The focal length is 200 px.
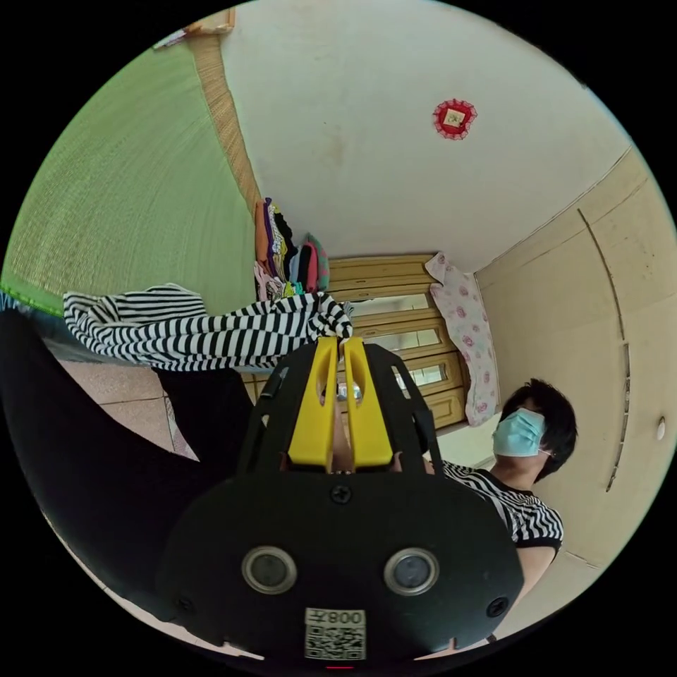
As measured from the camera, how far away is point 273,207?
111.1 cm

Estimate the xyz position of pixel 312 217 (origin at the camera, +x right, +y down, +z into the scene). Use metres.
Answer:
(-0.248, -1.122, 1.560)

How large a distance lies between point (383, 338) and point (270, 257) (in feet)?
4.94

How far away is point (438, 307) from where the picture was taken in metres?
2.28

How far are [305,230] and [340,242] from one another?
0.45 m

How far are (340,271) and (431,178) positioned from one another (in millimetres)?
1367

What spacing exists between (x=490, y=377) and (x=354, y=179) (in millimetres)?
2719

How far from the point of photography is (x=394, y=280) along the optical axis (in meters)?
2.27

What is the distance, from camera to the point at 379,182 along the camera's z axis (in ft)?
4.10

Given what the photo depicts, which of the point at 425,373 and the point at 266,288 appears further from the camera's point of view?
the point at 425,373

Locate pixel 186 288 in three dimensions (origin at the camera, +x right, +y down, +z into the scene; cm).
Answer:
(-37.7, -13.6, 38.9)

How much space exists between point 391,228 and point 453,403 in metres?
2.11

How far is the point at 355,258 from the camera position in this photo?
2.26m

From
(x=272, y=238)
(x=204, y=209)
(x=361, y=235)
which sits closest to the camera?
(x=204, y=209)

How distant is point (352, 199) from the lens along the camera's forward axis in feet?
4.63

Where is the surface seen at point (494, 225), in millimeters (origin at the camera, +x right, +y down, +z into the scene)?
(1822, -1396, 1672)

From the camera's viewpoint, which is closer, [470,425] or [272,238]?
[272,238]

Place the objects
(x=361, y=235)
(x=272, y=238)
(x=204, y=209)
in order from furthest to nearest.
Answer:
(x=361, y=235), (x=272, y=238), (x=204, y=209)

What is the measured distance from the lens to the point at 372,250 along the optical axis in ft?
7.30

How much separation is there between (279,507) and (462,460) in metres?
2.86

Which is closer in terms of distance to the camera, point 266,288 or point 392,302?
point 266,288

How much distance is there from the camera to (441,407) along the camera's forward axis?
2101 mm

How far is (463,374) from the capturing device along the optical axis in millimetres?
2178
